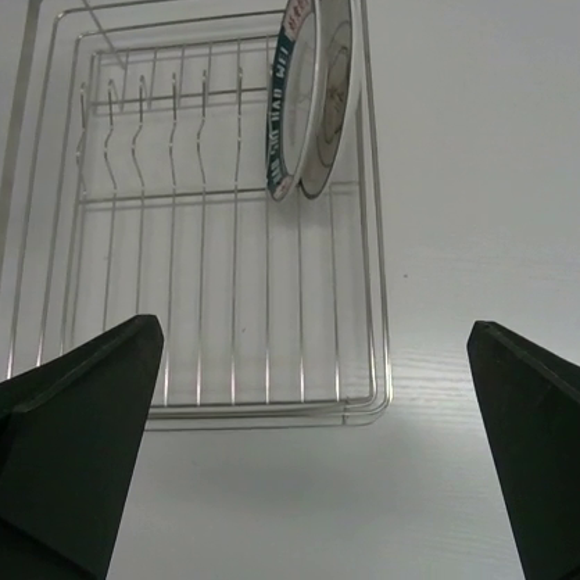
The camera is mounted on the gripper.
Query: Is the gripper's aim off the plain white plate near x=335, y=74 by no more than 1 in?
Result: No.
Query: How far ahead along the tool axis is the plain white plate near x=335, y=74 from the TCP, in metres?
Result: 0.279
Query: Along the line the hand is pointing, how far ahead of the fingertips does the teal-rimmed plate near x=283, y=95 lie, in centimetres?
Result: 36.5
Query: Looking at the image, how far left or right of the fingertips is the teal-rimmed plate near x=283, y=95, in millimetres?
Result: left: 28
